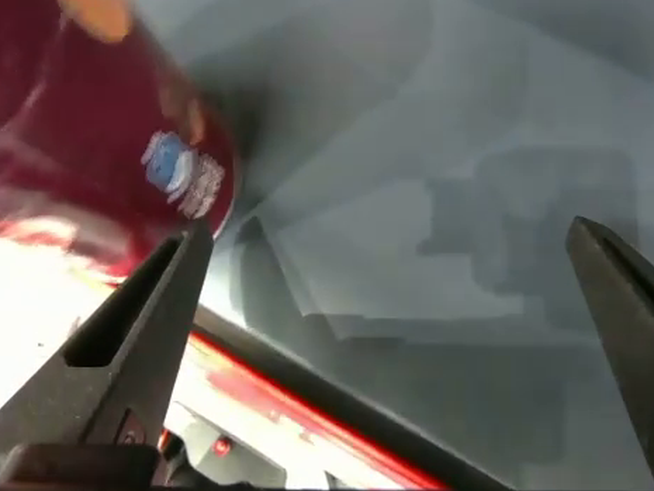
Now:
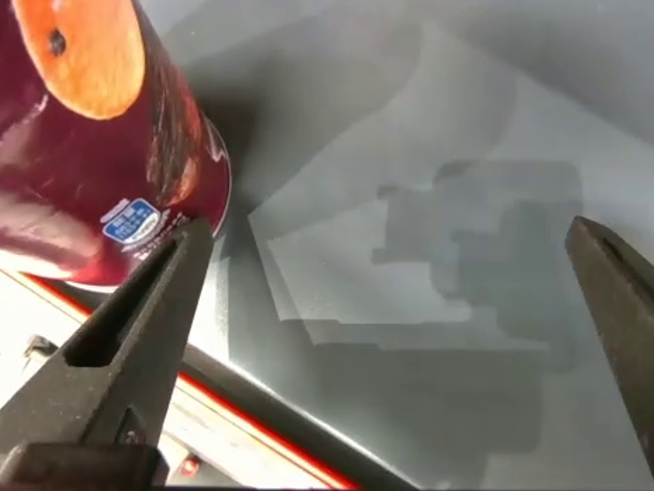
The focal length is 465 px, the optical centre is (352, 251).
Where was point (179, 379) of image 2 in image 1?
hidden
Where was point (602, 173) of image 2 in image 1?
[541, 84]
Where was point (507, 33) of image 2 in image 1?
out of view
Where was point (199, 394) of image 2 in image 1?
hidden
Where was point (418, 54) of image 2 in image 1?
out of view
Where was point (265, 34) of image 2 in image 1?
out of view
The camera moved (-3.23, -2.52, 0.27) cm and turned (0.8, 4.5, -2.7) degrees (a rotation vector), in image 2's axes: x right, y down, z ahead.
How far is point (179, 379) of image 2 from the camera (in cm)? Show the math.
Same point in image 1: hidden, so can't triangulate
Depth by eye ≈ 13.6 cm
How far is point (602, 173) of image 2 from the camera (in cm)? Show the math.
Same point in image 1: (541, 84)
Lens distortion: small
With the camera's turn undone = (541, 84) rotated by (-0.8, -4.5, 2.7) degrees = (506, 104)
Shift in x = 506 - 602 = -96 px
Pixels from centre = 506 - 352 = 154 px
Depth = (focal length · move right - pixels from centre · move ahead) / shift = (465 · (-3.23) - 154 · 0.27) / (-96) = (-1501.95 - 41.58) / (-96) = -1543.53 / (-96) = 16.1 cm
